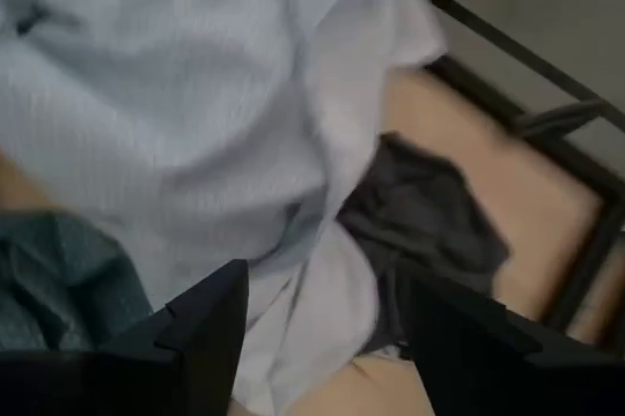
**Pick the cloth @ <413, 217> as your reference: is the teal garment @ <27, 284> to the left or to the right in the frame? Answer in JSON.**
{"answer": "left"}

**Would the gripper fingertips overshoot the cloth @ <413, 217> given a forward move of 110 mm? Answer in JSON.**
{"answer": false}

